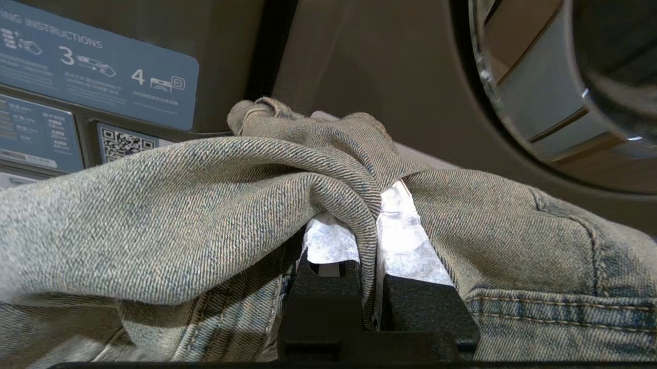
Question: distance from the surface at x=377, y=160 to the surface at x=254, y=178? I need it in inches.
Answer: 1.7 in

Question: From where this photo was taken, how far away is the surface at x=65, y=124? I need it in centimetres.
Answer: 37.9 cm

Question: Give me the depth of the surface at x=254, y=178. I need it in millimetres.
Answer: 105 mm

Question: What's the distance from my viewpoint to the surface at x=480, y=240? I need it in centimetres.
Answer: 11.9 cm

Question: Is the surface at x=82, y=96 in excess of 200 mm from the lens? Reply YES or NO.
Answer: YES

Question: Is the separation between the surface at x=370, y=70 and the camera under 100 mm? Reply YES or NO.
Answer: NO

